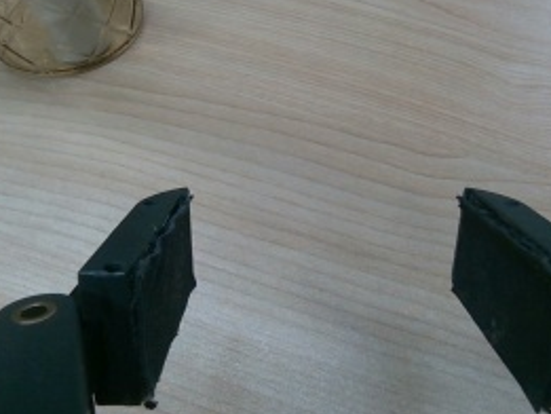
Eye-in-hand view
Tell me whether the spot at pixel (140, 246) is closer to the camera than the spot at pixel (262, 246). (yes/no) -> yes
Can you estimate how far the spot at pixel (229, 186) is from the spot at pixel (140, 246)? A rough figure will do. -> about 9 centimetres
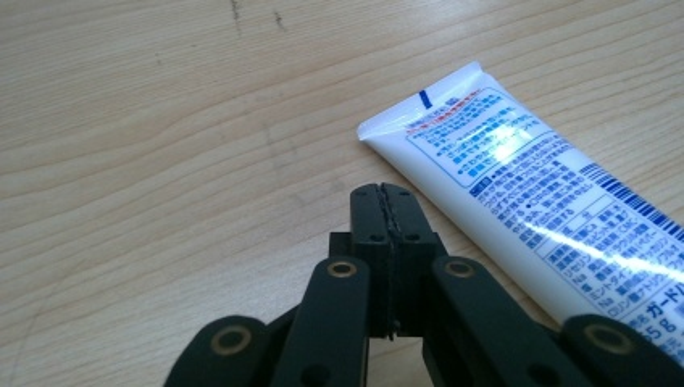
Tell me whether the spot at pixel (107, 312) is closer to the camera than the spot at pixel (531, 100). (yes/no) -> yes
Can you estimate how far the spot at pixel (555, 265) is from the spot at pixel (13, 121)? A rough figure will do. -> about 23 centimetres
